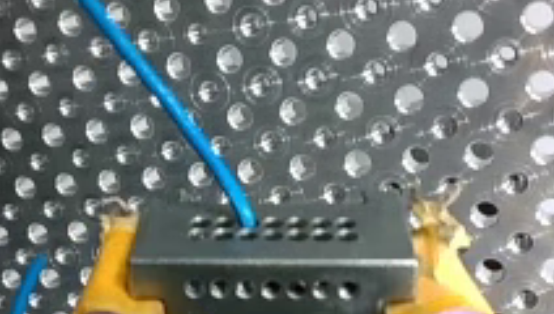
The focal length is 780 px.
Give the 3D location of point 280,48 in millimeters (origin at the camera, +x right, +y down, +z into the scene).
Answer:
(1, -36, 265)

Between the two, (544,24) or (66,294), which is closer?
(544,24)

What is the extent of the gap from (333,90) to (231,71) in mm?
37

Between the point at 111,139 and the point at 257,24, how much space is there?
0.07 metres

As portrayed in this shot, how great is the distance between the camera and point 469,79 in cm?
24.6

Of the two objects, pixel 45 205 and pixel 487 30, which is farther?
pixel 45 205

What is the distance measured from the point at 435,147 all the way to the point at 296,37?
5.8 centimetres

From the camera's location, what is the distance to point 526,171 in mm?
247

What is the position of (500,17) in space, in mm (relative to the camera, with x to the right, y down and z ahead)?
(66, -41, 238)

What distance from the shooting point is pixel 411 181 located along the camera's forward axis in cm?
26.1

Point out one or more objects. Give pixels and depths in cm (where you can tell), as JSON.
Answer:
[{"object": "grey connector", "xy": [265, 257], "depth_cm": 11.6}, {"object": "blue cable", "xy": [124, 48]}]

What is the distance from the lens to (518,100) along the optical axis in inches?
9.55

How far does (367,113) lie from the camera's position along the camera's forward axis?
0.26m

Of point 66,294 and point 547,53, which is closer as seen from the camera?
point 547,53

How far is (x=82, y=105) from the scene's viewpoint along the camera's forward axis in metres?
0.30

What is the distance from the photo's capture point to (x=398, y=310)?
11.5 centimetres

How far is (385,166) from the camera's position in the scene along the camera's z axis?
26.3cm
